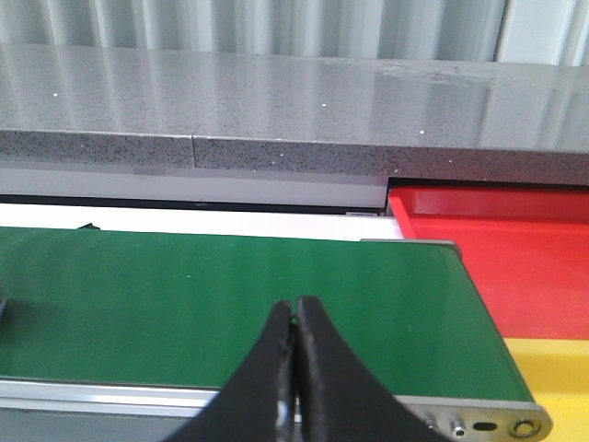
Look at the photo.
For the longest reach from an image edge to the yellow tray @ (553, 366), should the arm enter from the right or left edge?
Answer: left
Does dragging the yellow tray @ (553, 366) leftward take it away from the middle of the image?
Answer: no
